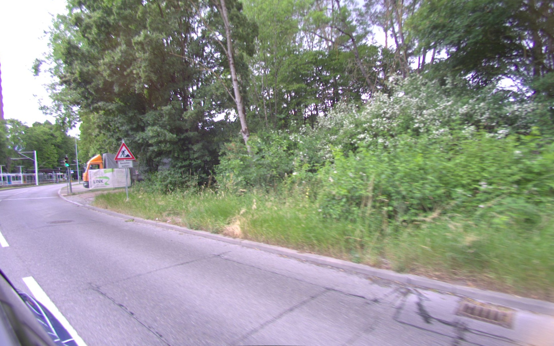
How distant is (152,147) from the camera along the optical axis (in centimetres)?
1308

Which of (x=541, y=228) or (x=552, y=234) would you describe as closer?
(x=552, y=234)

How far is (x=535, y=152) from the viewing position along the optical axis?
4.76 metres

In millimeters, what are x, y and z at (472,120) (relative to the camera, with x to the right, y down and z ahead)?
(6352, -1605, 9148)

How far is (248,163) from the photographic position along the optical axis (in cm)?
1083

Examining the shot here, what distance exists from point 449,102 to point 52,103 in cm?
2729

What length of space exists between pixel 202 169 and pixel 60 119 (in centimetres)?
1581

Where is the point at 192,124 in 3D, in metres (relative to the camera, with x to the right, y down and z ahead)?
(-3.67, -2.10, 13.11)

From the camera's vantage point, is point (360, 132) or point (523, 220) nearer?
point (523, 220)

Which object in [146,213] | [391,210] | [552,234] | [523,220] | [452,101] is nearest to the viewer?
[552,234]

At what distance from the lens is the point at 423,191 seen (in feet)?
15.1

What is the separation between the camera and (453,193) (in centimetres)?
501

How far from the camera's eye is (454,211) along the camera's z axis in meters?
4.75

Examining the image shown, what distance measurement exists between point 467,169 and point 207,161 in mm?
11102

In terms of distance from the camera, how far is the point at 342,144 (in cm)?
1186

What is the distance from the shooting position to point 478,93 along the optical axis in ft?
31.7

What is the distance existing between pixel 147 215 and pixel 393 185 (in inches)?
316

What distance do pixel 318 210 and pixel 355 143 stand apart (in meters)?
6.45

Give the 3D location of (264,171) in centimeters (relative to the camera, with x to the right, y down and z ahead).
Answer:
(-26, -3, 908)

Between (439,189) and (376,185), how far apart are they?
3.56 feet

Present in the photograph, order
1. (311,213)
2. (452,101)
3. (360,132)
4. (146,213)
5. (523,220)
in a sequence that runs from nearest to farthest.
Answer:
1. (523,220)
2. (311,213)
3. (452,101)
4. (146,213)
5. (360,132)

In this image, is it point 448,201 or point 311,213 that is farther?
point 311,213

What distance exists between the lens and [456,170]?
17.3 ft
